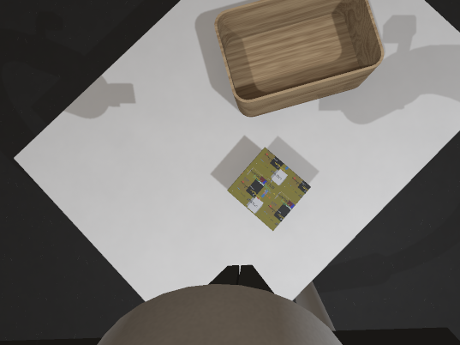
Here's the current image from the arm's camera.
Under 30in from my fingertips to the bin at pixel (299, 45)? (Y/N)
Y
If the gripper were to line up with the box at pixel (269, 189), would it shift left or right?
right
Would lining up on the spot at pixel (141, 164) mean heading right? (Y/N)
N
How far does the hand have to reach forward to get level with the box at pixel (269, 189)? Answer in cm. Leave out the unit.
27.0
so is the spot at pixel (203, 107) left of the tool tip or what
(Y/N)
Y
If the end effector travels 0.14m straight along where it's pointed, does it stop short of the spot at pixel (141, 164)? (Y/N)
Y
